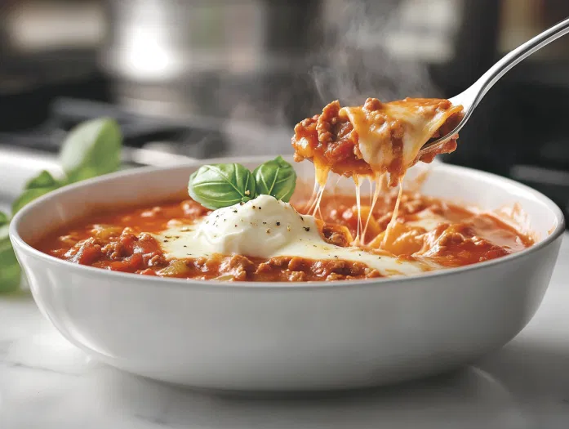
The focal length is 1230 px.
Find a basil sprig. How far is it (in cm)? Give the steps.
Pixel: (241, 183)
Edges: (188, 189), (295, 177)
Size in the image = sqrt((295 - 188)^2 + (189 - 177)^2) = 108 px
Physical size: about 4.5 cm
Depth = focal length * physical size / size in the image = 1230 * 4.5 / 108 = 51.2 cm
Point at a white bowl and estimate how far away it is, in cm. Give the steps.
Pixel: (287, 310)
Edges: (34, 297), (536, 301)
Size in the image = sqrt((536 - 34)^2 + (301 - 297)^2) = 502 px
Physical size: about 16.2 cm
Depth = focal length * physical size / size in the image = 1230 * 16.2 / 502 = 39.7 cm
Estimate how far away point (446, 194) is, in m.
0.558
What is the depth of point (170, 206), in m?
0.564
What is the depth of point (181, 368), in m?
0.400
